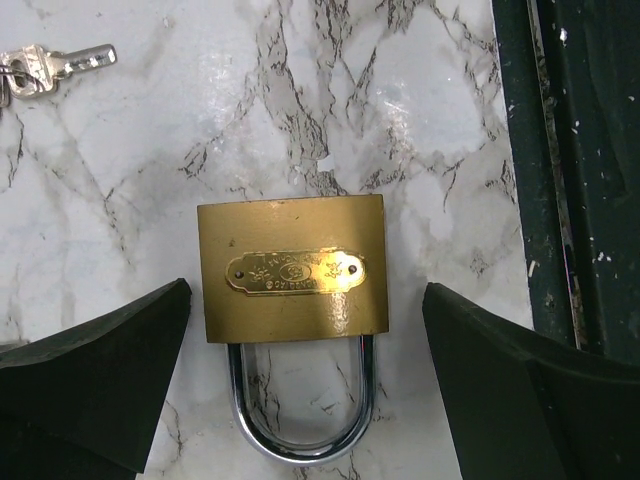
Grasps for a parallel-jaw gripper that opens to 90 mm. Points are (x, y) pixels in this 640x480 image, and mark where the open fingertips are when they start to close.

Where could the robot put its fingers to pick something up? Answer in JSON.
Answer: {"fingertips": [[289, 172], [301, 359]]}

